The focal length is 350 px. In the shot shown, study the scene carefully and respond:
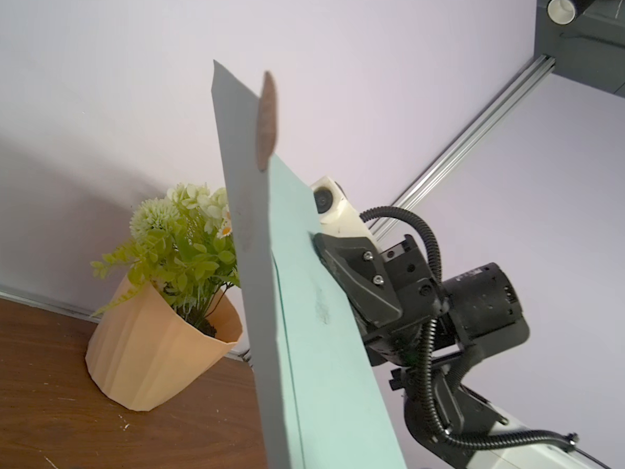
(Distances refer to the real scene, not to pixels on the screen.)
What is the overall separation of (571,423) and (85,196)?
814mm

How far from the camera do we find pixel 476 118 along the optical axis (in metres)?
0.885

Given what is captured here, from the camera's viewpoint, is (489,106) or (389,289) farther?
(489,106)

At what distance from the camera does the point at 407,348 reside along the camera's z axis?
0.307 m

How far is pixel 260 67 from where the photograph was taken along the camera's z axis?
52.0 cm

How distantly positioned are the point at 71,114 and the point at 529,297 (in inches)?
30.98

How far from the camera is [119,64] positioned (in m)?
0.405

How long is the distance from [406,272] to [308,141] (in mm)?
425

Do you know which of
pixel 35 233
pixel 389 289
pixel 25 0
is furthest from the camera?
pixel 35 233

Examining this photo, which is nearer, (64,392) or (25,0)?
(25,0)

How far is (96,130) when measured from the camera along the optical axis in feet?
1.382

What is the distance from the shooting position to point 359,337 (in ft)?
0.693

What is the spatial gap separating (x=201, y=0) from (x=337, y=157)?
0.354 metres

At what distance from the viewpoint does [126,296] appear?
1.325 ft

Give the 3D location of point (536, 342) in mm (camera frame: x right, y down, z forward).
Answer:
(382, 182, 689)

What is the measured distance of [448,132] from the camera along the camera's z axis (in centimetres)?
89.0

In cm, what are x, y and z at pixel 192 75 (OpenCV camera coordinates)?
(-16.1, -19.3, 46.4)

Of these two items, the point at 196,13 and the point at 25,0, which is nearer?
the point at 25,0

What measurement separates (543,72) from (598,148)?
196mm

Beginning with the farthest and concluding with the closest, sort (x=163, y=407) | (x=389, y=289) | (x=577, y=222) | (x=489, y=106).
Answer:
(x=489, y=106) > (x=577, y=222) > (x=163, y=407) > (x=389, y=289)

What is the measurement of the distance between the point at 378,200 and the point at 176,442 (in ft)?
2.097

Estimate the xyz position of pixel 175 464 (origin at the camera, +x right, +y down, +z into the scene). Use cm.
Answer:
(-19.7, 31.0, 45.5)

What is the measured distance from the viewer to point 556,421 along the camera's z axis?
631mm
